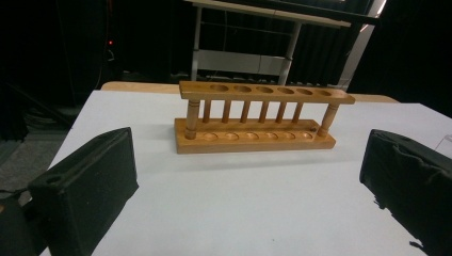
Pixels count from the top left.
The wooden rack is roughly 0.090m across.
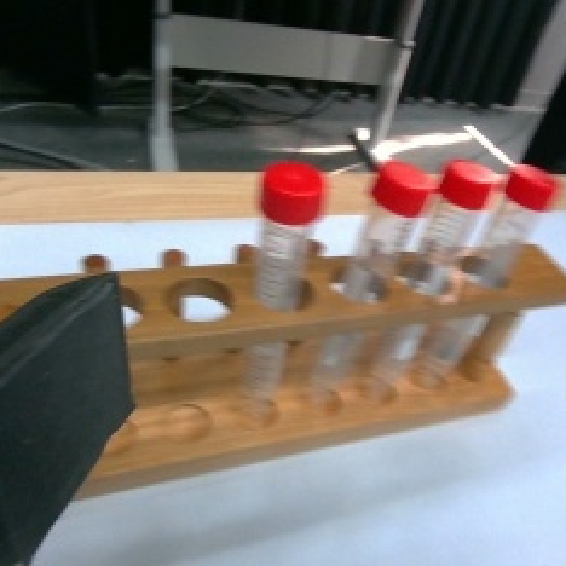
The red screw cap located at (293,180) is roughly 0.018m across.
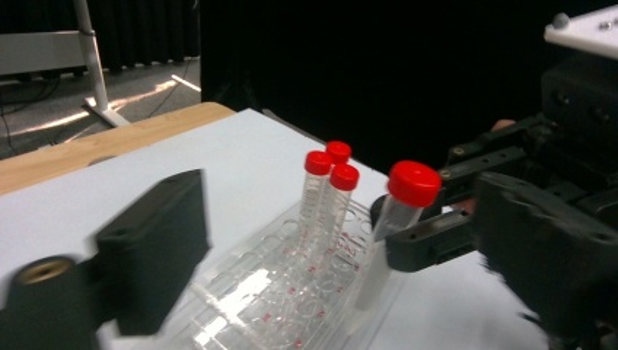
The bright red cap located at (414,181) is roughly 0.021m across.
